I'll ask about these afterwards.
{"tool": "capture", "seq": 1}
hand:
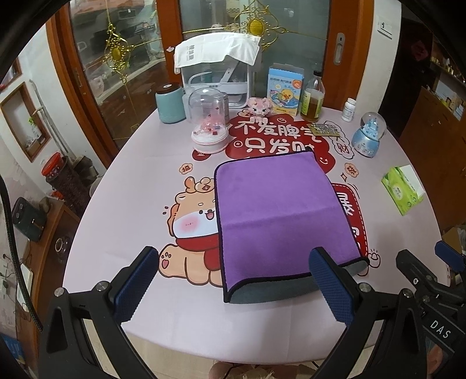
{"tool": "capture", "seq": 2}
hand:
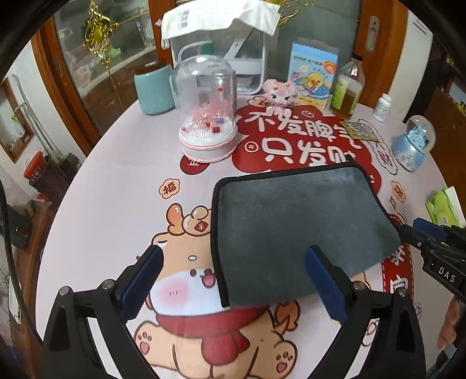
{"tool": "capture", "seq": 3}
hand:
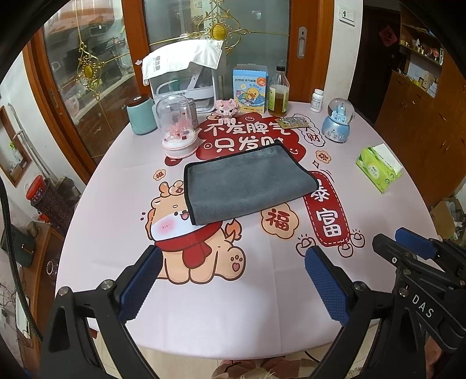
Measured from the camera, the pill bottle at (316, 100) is 24.5 in away.
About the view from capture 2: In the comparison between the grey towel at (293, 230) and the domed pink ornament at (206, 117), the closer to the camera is the grey towel.
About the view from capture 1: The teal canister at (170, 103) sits 20.9 in from the camera.
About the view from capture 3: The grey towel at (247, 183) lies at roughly 16.1 in from the camera.
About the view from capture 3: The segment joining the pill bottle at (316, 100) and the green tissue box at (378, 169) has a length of 16.4 in.
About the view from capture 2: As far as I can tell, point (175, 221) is 9.8 in from the camera.
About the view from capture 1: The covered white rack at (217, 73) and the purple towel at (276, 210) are 20.4 in apart.
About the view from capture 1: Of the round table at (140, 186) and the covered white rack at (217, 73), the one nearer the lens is the round table.
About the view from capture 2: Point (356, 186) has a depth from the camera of 10.3 in.
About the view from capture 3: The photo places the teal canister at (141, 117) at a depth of 21.1 in.
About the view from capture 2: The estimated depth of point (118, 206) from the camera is 10.5 in.
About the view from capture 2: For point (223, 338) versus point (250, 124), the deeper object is point (250, 124).
